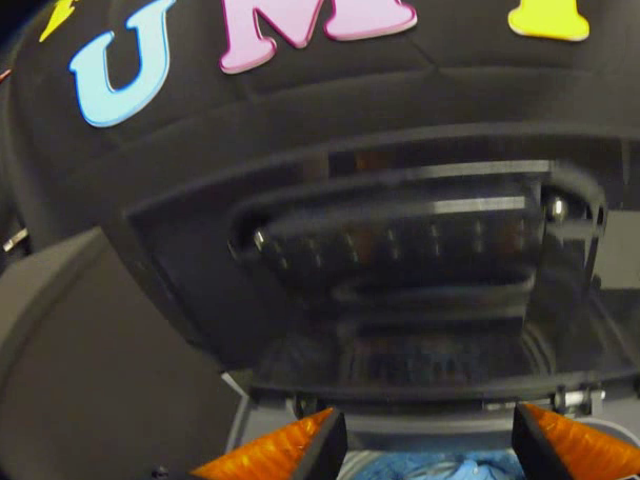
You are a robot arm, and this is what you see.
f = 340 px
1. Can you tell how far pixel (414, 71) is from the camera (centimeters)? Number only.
52.3
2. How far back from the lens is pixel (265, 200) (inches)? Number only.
7.6
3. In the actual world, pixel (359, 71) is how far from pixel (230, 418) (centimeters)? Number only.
63.6
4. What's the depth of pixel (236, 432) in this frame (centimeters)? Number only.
30.1
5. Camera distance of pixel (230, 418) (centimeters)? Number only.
33.0
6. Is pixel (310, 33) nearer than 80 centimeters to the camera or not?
Yes
